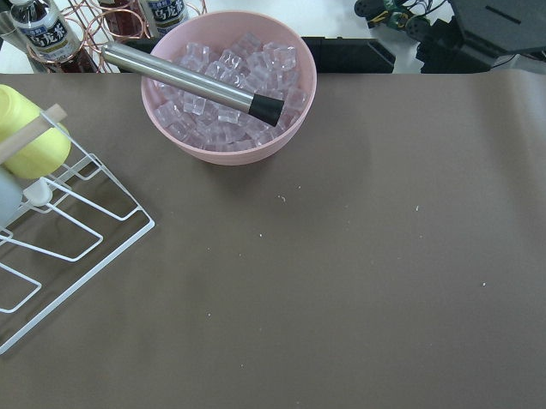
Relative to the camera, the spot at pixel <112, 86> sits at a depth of 56.7cm.
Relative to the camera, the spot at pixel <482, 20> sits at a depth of 56.8cm.
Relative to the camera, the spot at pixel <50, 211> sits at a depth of 50.4cm.
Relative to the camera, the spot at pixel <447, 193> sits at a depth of 49.6cm.
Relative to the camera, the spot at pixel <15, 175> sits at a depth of 42.6cm.
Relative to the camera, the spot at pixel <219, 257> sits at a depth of 47.7cm.
